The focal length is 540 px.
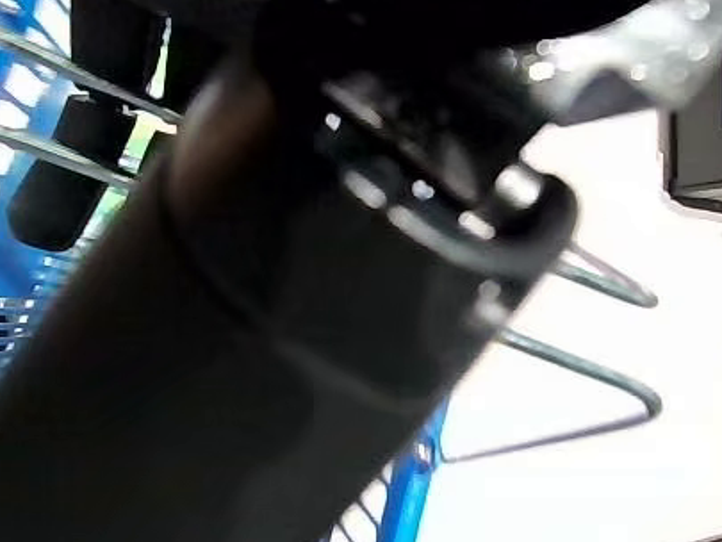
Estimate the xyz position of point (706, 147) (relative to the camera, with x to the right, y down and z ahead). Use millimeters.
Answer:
(522, -190, 853)

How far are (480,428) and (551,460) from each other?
0.14m

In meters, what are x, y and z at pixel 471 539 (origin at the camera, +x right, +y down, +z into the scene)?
(0.134, 0.330, 0.704)

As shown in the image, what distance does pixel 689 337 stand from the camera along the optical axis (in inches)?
36.94

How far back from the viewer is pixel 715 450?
3.214 ft

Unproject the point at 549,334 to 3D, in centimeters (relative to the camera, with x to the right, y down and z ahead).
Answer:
(25.6, 8.5, 77.1)

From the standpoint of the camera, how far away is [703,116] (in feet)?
2.82

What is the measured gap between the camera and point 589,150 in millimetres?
814

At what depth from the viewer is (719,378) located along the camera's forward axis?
3.230 feet

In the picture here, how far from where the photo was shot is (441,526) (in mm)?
679

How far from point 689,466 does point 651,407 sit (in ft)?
0.47

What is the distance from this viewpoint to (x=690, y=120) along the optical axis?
87.9cm

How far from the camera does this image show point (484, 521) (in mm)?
715

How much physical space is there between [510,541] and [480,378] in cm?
21.7

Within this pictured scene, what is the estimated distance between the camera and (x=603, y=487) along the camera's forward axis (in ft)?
2.72

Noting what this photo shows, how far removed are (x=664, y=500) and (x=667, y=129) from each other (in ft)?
1.94
